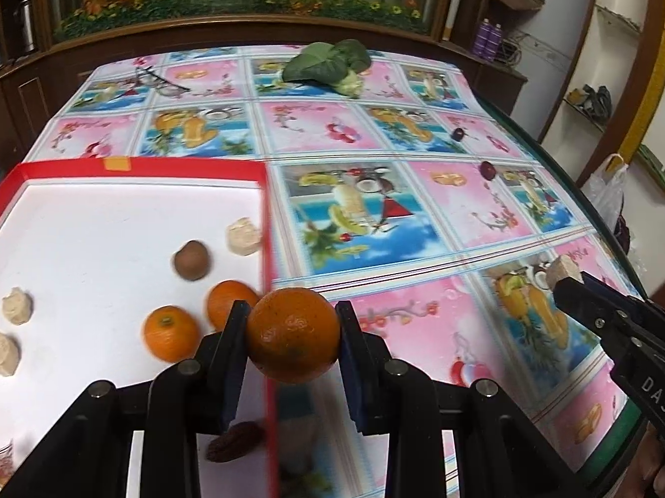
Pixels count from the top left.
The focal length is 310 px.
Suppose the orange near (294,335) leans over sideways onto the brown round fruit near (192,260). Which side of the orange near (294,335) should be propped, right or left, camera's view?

Left.

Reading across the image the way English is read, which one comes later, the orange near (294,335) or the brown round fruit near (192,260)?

The orange.

